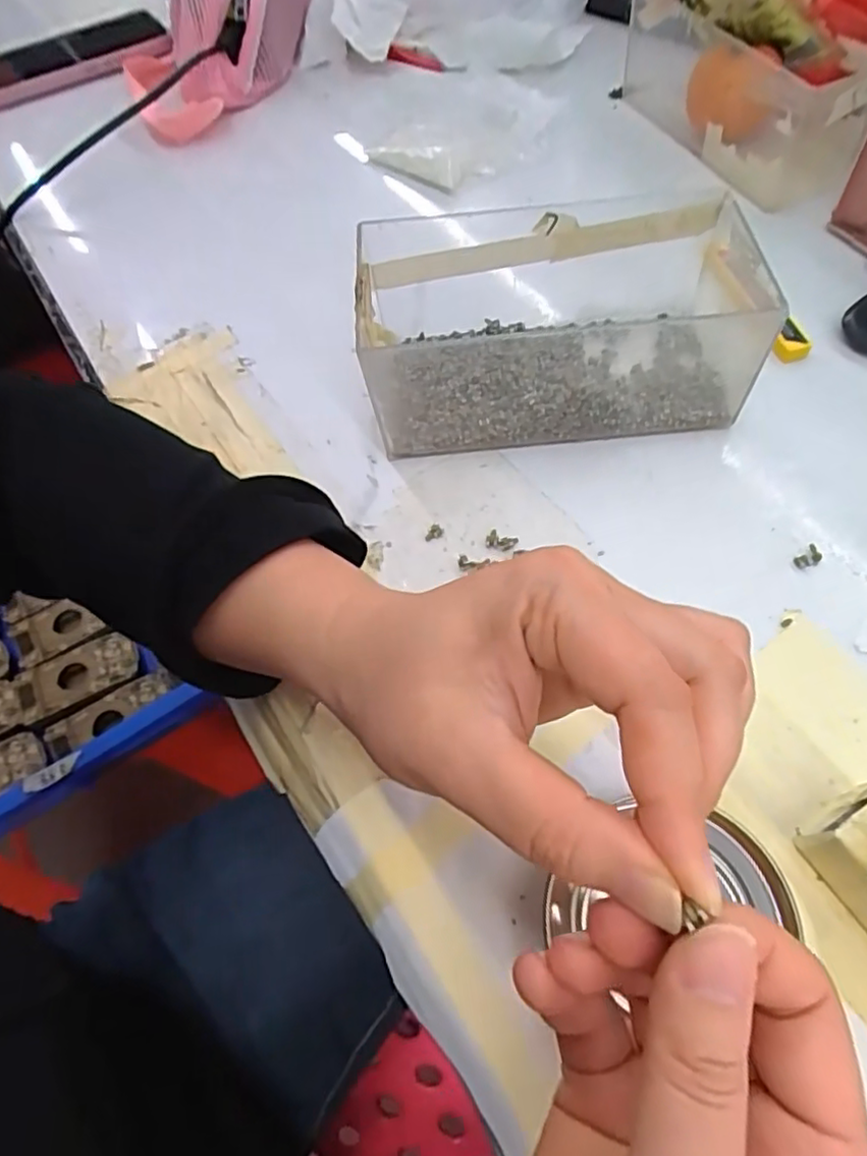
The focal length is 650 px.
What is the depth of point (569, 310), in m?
0.291
